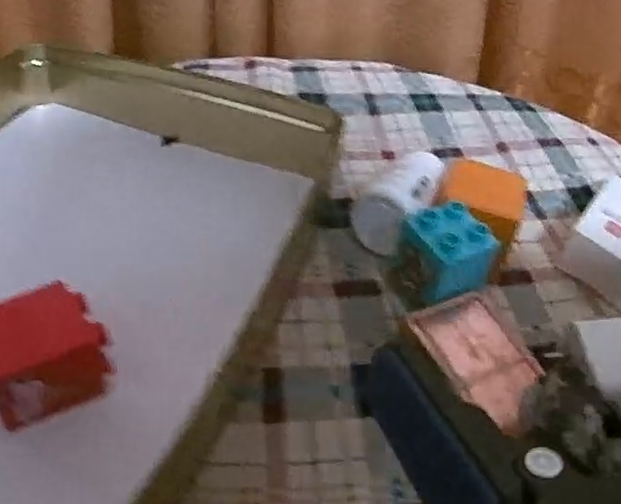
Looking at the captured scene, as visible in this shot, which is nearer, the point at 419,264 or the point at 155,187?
the point at 419,264

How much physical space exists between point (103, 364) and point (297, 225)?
0.266 ft

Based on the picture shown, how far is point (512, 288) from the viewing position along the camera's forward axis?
0.854 ft

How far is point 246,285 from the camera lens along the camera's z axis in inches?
9.17

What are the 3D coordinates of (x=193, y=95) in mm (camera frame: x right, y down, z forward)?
(-61, -84, 285)

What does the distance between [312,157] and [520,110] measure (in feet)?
0.64

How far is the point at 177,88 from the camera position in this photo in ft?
0.94

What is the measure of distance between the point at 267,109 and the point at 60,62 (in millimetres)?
130

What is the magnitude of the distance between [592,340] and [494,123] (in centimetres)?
19.8

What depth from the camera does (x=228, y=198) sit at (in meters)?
0.27

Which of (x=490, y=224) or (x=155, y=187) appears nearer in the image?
(x=490, y=224)

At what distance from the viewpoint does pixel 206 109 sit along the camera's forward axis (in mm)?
288

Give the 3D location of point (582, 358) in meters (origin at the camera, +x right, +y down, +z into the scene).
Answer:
(0.114, 0.045, 0.207)

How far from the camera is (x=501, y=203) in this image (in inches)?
9.71

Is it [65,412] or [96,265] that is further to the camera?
[96,265]

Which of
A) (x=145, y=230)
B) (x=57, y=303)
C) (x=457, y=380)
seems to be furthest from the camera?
(x=145, y=230)

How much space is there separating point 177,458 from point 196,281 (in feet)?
0.36

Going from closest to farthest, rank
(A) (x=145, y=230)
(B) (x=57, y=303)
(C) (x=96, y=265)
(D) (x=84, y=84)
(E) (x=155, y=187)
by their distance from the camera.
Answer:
(B) (x=57, y=303)
(C) (x=96, y=265)
(A) (x=145, y=230)
(E) (x=155, y=187)
(D) (x=84, y=84)

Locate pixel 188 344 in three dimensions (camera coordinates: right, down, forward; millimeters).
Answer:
(-45, 35, 206)

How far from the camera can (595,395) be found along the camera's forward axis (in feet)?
0.53

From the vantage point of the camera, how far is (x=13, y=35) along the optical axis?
17.30 inches

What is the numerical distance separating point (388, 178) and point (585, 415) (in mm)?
142

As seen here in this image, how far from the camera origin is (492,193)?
25.2cm
